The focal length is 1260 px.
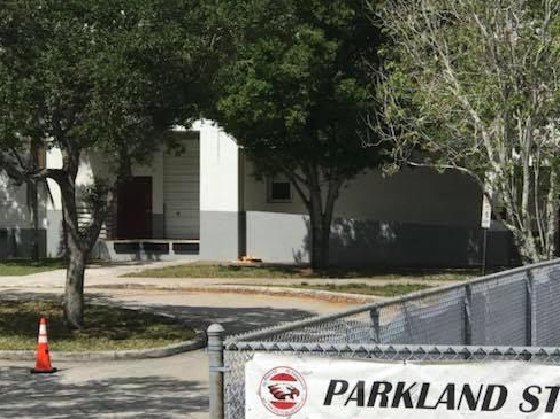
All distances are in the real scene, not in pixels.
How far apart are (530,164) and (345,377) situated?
48.4 ft

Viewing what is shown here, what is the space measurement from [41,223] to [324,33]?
15.7m

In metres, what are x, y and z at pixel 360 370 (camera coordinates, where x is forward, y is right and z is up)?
(6.55, 0.42, -0.84)

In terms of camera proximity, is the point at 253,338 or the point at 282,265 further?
the point at 282,265

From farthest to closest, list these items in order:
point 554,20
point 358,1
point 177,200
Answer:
point 177,200, point 358,1, point 554,20

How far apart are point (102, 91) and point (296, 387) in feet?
48.6

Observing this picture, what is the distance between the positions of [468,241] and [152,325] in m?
28.7

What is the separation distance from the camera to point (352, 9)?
1497 inches

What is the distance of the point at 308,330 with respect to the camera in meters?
8.17

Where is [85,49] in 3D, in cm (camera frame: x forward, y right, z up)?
(2108, -325, 268)

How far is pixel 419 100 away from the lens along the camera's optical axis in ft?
75.0

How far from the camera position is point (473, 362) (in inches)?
263

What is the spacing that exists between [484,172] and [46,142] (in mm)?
8036

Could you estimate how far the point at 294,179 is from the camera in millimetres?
41270

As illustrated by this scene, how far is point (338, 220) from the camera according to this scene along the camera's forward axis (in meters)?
47.7

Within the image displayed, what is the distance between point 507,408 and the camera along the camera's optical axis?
630 cm

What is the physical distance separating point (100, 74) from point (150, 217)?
2985 cm

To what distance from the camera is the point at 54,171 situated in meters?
23.0

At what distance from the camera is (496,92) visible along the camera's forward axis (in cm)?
1984

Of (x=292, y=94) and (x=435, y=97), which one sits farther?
(x=292, y=94)

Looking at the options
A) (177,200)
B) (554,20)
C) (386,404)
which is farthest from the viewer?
(177,200)

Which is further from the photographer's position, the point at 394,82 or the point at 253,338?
the point at 394,82

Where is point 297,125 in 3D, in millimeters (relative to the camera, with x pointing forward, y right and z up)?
(37236, 513, 2491)
